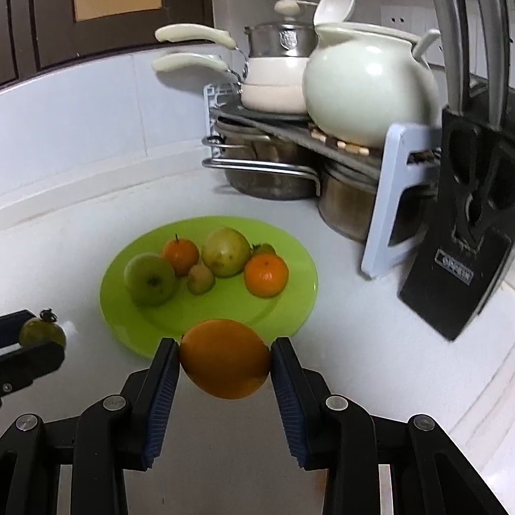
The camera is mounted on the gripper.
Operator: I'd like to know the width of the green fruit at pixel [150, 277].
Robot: 0.048m, roughly.
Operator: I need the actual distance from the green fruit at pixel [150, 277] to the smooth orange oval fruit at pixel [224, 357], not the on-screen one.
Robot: I'd say 0.179m.
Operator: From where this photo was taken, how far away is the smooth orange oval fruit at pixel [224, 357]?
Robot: It's roughly 0.109m from the lens.
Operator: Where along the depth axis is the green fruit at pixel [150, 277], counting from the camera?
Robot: Somewhere near 0.273m.
